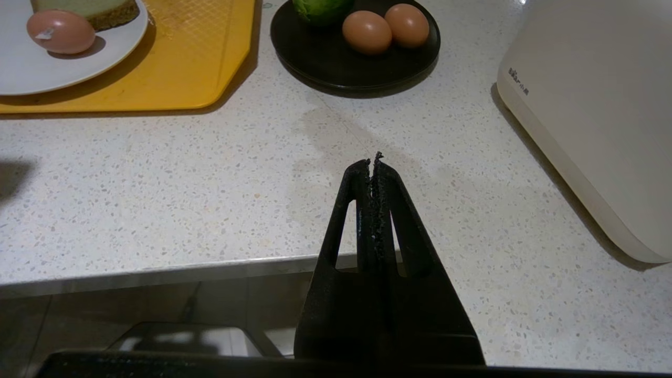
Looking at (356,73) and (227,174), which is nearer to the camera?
(227,174)

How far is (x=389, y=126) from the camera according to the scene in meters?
0.36

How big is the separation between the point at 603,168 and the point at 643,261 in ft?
0.28

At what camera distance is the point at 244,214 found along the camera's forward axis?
30.1 cm

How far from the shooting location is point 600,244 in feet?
1.02

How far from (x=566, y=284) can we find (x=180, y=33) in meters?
0.49

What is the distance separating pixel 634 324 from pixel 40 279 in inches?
18.83

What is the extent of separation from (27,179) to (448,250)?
0.39 metres

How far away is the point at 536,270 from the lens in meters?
0.29

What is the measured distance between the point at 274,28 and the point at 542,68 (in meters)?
0.30

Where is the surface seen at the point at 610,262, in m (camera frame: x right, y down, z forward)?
(0.244, 0.064, 0.303)

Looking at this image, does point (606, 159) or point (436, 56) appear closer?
point (606, 159)

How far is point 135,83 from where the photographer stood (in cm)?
37.4

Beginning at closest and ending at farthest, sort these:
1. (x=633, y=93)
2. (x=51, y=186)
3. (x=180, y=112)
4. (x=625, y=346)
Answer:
1. (x=633, y=93)
2. (x=625, y=346)
3. (x=51, y=186)
4. (x=180, y=112)

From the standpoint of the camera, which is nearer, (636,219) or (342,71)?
(636,219)

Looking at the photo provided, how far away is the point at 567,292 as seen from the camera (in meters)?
0.29

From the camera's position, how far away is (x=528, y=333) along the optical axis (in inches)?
10.56

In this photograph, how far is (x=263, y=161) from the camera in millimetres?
331

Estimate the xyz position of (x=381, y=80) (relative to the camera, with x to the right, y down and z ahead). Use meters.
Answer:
(0.048, -0.123, 0.379)

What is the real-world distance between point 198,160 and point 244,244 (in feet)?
0.34

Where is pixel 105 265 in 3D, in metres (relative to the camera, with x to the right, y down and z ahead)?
(-0.188, 0.060, 0.273)

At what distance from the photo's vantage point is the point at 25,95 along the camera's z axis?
0.35m

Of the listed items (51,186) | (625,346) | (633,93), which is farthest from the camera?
(51,186)
